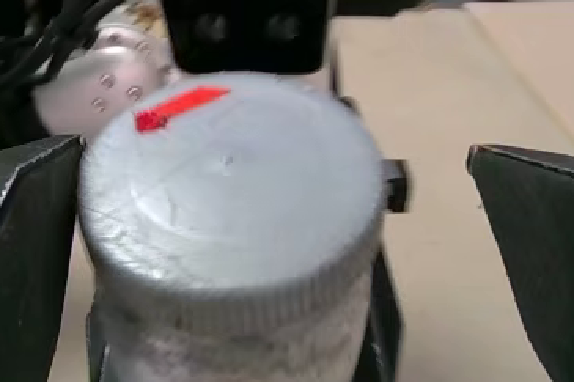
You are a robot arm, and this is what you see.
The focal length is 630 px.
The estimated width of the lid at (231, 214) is 43 mm.
